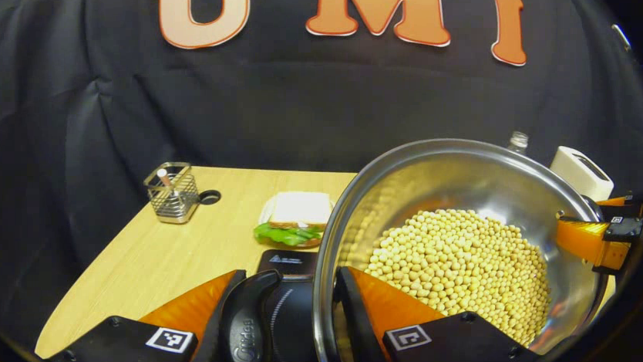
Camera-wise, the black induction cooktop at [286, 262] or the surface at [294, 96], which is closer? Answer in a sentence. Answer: From the camera's viewpoint, the closer of the black induction cooktop at [286, 262] and the surface at [294, 96] is the black induction cooktop at [286, 262].
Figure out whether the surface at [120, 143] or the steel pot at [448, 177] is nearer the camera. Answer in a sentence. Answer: Out of the steel pot at [448, 177] and the surface at [120, 143], closest to the camera is the steel pot at [448, 177].
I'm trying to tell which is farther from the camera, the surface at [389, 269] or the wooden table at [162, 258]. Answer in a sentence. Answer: Between the surface at [389, 269] and the wooden table at [162, 258], the greater distance from the camera belongs to the wooden table at [162, 258].
